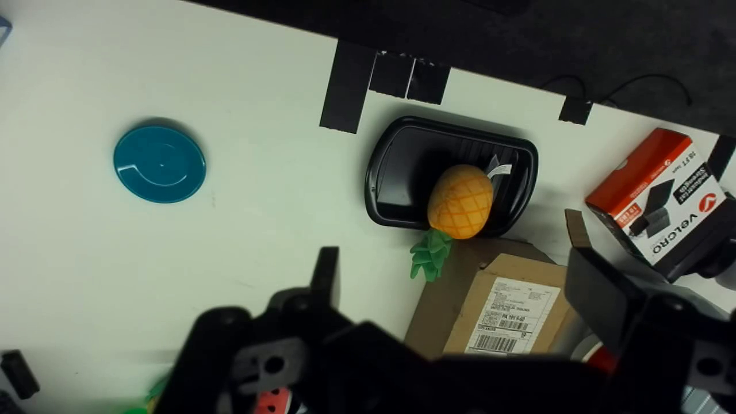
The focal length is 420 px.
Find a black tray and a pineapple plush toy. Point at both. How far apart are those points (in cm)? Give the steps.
Black tray: pixel (422, 145), depth ≈ 57.8 cm
Pineapple plush toy: pixel (461, 199), depth ≈ 53.8 cm
Difference in the image plane ≈ 8.6 cm
Depth difference = 57.8 − 53.8 = 4.0 cm
Distance = √(difference in the image plane² + depth difference²) = √(8.6² + 4.0²) = 9.5 cm
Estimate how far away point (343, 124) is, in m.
0.544
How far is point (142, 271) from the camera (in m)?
0.557
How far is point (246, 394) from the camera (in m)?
0.107
